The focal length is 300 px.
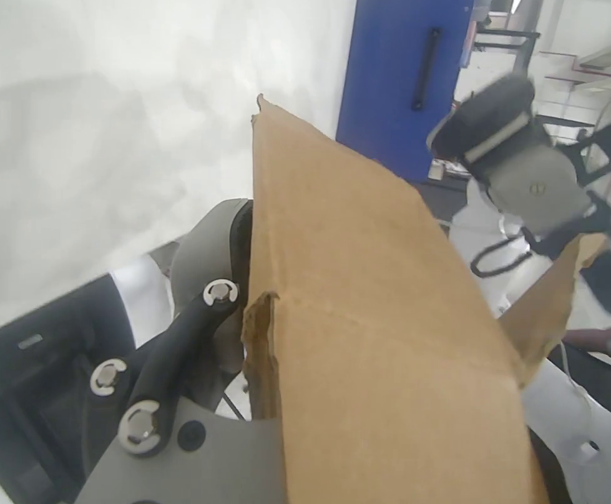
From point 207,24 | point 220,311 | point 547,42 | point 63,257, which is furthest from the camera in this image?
point 547,42

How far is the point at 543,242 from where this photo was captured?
0.226 m

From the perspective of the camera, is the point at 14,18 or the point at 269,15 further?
the point at 269,15

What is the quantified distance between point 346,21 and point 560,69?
683.0 centimetres

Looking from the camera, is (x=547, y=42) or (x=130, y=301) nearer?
(x=130, y=301)

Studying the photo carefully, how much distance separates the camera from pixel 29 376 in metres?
0.480

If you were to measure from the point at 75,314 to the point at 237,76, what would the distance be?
1.928ft

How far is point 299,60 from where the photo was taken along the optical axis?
14.43 inches

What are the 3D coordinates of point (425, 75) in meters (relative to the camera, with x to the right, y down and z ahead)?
(0.213, -0.312, 0.532)

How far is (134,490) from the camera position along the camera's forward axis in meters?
0.050

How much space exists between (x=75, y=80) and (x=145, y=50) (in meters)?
0.055

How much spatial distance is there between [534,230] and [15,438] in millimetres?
770

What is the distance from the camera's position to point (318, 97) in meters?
0.455

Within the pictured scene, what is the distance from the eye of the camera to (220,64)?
0.241 m

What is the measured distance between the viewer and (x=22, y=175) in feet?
0.429

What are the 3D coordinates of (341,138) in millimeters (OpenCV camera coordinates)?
(73, -226, 596)

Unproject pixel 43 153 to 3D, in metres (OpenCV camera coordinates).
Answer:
(-0.143, -0.053, 0.137)

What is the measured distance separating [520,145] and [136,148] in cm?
25.8

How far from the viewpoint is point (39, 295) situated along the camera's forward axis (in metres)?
0.158

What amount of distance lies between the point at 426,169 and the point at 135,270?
643 mm

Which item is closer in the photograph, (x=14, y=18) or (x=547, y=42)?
(x=14, y=18)

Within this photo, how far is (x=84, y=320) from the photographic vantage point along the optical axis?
1.898 ft

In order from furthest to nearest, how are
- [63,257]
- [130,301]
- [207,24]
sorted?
[130,301]
[207,24]
[63,257]
